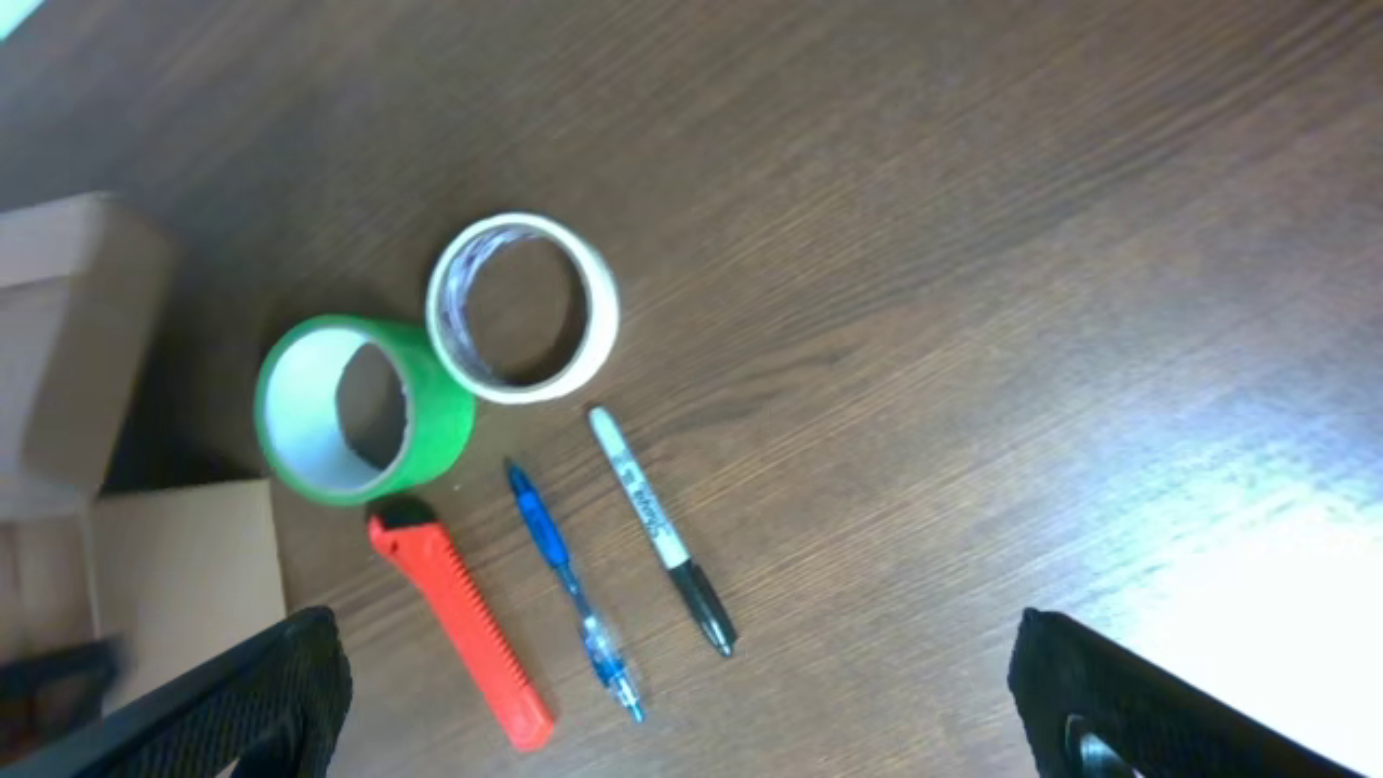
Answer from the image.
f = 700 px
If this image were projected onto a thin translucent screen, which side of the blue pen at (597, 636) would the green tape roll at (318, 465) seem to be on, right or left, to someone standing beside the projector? left
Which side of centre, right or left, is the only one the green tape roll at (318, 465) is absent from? right
